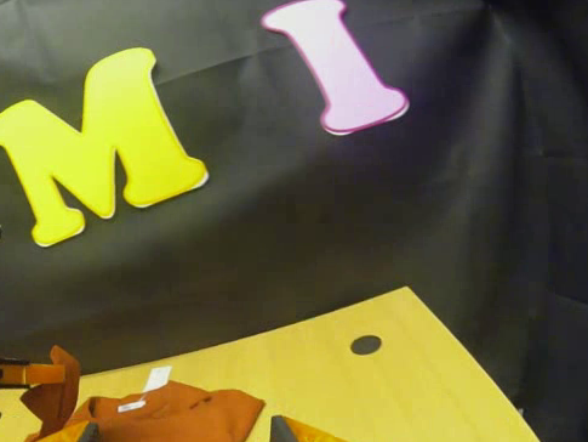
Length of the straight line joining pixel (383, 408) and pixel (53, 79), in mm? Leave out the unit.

816

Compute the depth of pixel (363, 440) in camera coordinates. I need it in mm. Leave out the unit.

438

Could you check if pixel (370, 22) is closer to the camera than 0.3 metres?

no

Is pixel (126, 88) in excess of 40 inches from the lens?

no

